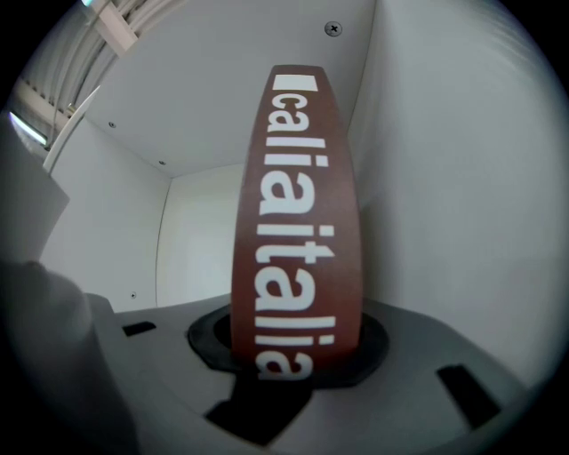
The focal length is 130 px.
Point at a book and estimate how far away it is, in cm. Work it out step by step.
Pixel: (298, 222)
Edge pixels: (237, 220), (358, 225)
Apparent size = sqrt((358 - 237)^2 + (225 - 220)^2) = 121 px
Actual size: about 5.4 cm
Depth = focal length * actual size / apparent size = 130 * 5.4 / 121 = 5.8 cm
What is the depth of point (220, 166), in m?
0.222
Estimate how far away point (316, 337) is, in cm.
4.5
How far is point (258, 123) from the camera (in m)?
0.069
